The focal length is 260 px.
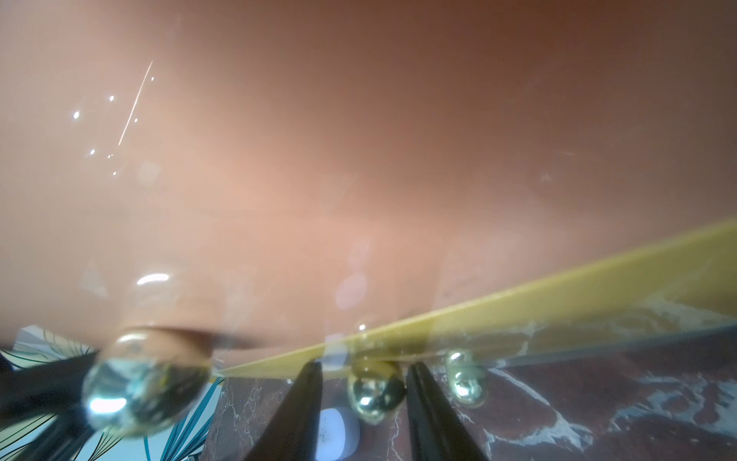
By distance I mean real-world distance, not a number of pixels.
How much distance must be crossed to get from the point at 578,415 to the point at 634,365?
41 mm

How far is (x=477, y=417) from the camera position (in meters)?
0.19

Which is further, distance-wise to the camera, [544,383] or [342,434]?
[342,434]

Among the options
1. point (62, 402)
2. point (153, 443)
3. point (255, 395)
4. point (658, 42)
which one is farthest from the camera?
point (153, 443)

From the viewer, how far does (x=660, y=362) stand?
5.47 inches

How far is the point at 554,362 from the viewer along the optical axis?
6.72 inches

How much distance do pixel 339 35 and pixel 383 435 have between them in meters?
0.30

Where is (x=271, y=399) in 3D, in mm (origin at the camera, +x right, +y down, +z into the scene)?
(-136, 244, 392)

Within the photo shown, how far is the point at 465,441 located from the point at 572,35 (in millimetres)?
73

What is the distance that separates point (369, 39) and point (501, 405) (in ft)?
0.76

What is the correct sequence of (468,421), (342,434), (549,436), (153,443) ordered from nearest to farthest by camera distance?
(549,436) < (468,421) < (342,434) < (153,443)

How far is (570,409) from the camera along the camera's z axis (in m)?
0.16

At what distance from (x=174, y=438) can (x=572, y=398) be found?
707 mm

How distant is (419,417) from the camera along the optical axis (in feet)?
0.25

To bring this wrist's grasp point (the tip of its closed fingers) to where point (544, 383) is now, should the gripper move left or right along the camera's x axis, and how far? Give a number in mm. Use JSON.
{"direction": "right", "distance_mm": 120}

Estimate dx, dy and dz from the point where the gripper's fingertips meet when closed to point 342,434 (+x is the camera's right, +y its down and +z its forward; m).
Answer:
(-0.019, 0.132, 0.150)

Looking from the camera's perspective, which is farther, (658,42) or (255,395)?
(255,395)

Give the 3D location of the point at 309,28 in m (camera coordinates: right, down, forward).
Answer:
(-0.004, -0.014, 0.019)

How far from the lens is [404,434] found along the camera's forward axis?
0.23 metres

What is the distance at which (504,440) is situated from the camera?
177 millimetres

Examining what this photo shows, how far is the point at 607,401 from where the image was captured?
148mm

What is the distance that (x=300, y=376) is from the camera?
0.08 metres

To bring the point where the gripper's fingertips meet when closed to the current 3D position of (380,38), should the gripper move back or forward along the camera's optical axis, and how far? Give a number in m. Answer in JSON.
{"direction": "back", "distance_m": 0.076}

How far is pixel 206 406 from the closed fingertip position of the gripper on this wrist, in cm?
66.9

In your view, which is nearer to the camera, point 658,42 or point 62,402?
point 658,42

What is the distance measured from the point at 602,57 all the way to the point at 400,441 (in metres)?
0.28

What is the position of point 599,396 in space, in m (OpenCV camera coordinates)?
(0.139, 0.092, 0.151)
